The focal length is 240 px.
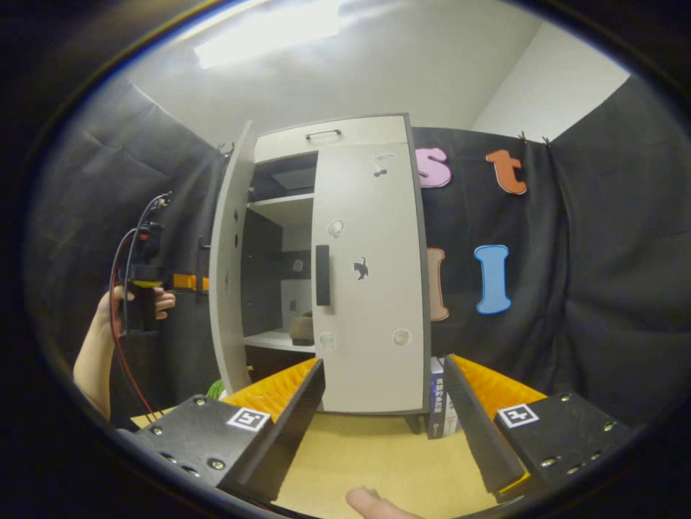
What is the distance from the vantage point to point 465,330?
0.800 meters

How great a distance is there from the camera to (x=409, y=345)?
0.495 meters

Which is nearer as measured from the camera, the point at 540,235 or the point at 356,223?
the point at 356,223

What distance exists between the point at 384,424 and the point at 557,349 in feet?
3.099

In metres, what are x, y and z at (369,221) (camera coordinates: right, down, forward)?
(0.057, -0.104, 0.551)

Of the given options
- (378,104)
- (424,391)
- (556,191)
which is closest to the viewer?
(424,391)

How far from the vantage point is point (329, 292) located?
525mm

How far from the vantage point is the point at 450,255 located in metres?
0.831

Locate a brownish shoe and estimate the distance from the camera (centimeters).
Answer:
(301,328), 57.8 centimeters

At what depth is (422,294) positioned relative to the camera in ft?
1.663

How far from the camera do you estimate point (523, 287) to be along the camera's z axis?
757 mm

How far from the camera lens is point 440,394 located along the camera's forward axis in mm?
451

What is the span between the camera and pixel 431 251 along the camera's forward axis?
844 millimetres

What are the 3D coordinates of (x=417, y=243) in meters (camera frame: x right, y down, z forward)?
(0.168, -0.044, 0.524)

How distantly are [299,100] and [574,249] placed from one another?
2.296 meters

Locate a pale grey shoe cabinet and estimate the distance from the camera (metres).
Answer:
(352, 287), 0.536 metres

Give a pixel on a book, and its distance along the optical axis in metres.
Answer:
[437, 401], 0.448 metres

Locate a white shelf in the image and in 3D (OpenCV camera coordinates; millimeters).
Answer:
(273, 341), at (-214, 260, 603)

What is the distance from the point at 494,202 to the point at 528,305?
535 mm

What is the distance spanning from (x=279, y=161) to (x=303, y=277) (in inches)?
19.34

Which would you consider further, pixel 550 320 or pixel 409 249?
pixel 550 320

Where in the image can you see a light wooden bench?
(381,455)
